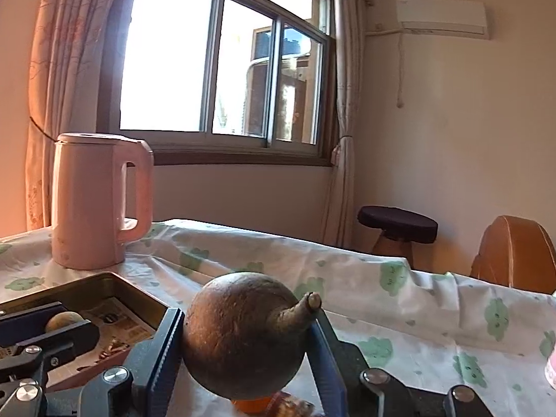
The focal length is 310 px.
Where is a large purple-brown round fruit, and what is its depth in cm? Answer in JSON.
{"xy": [246, 326], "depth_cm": 9.5}
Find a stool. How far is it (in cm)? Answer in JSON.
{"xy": [400, 226], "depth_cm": 183.8}
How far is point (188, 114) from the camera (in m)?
1.493
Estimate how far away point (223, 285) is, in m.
0.107
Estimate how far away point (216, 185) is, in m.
1.623
